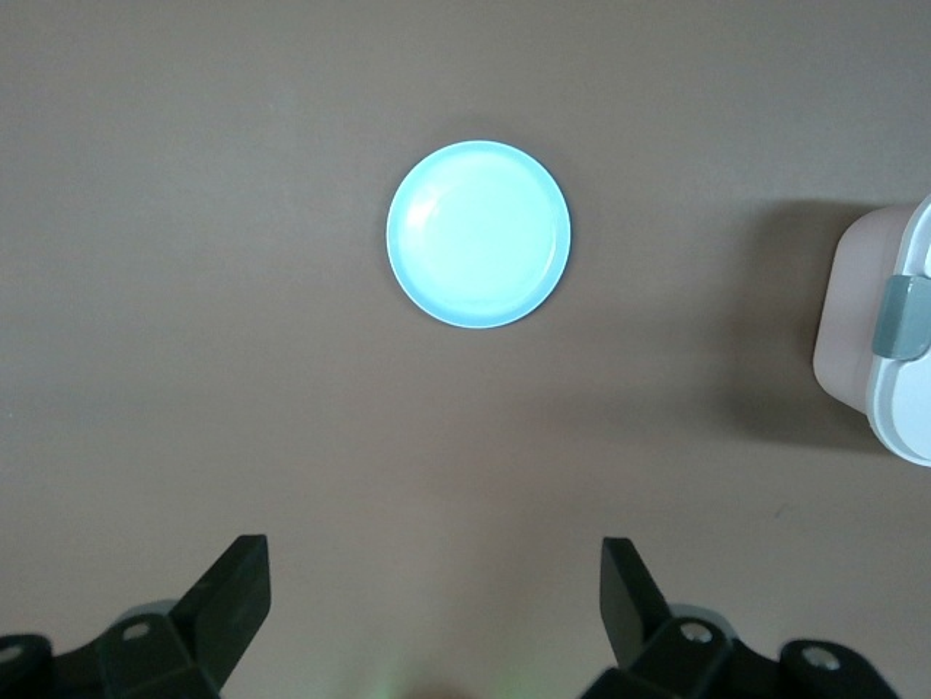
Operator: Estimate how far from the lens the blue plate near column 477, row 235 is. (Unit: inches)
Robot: Around 22.7 inches
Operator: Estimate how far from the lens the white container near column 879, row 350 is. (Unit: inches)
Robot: Around 17.5 inches
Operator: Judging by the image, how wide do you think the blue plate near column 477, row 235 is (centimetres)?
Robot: Around 18.4 centimetres
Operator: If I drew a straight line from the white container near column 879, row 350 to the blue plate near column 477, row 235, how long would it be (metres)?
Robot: Around 0.364 metres
